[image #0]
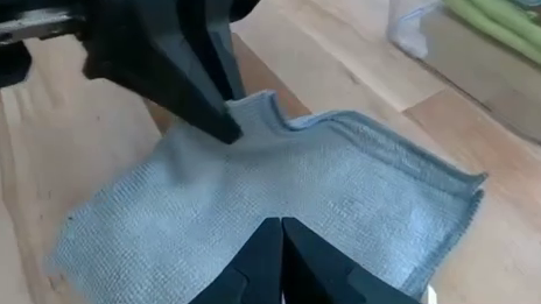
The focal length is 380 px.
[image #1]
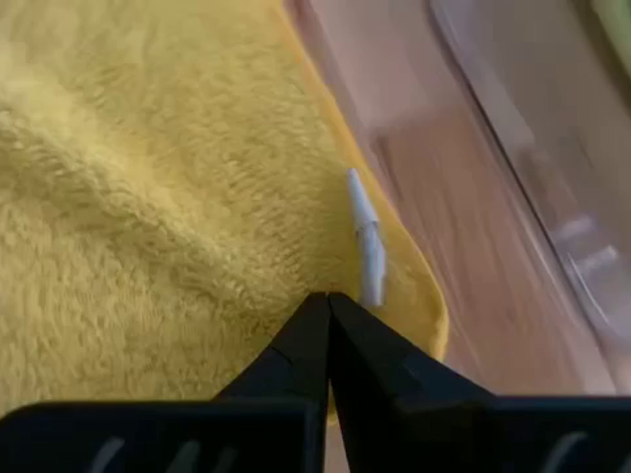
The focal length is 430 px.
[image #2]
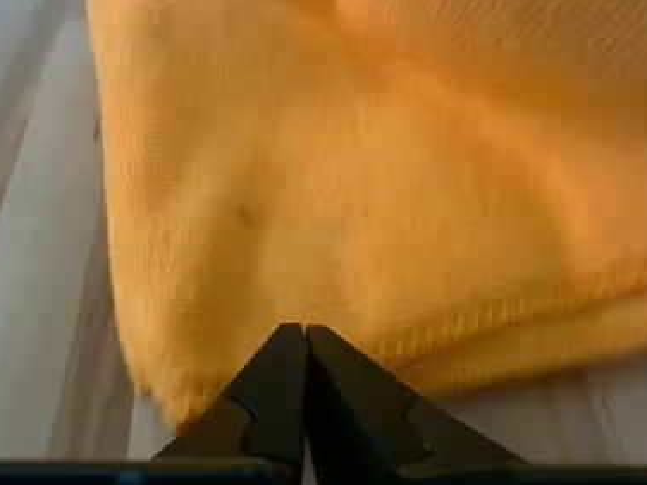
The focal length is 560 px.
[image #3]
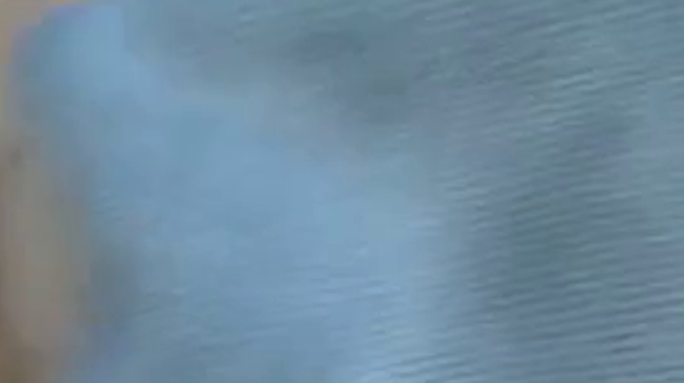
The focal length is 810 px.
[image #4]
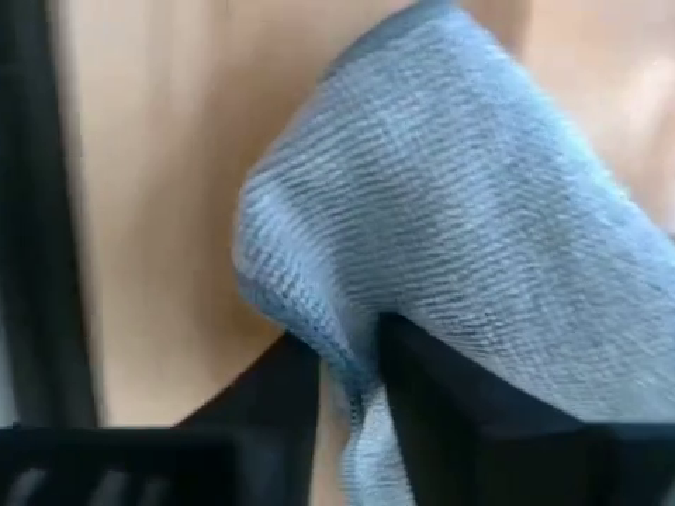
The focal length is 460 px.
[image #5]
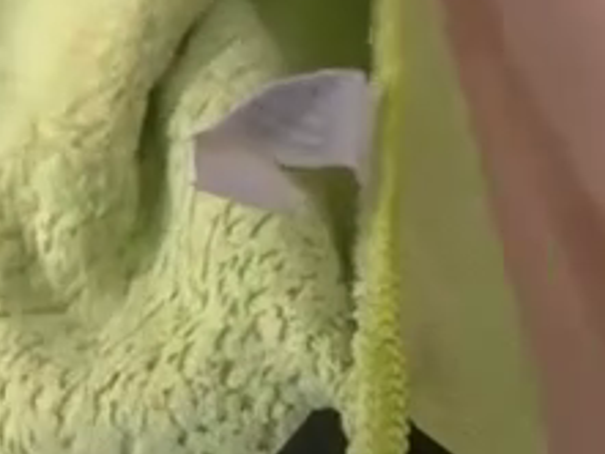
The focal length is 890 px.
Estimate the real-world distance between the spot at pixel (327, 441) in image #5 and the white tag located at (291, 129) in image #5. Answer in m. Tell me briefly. 0.079 m or so.
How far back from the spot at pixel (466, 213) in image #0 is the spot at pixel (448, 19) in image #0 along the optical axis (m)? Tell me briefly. 0.103 m behind.
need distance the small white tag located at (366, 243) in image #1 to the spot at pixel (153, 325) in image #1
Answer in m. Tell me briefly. 0.057 m
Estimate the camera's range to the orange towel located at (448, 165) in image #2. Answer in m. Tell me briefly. Roughly 0.142 m from the viewpoint.
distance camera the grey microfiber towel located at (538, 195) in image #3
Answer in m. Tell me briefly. I'd estimate 0.200 m.
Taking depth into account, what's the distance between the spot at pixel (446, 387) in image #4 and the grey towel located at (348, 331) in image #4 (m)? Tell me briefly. I'd say 0.034 m.
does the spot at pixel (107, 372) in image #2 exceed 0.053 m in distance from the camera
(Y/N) Y
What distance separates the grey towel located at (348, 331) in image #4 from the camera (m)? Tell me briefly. Roughly 0.102 m.
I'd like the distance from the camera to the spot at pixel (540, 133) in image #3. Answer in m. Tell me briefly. 0.202 m or so.
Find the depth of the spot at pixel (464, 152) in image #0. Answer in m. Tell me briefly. Depth: 0.219 m.
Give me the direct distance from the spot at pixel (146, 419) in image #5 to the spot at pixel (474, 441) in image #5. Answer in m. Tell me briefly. approx 0.061 m
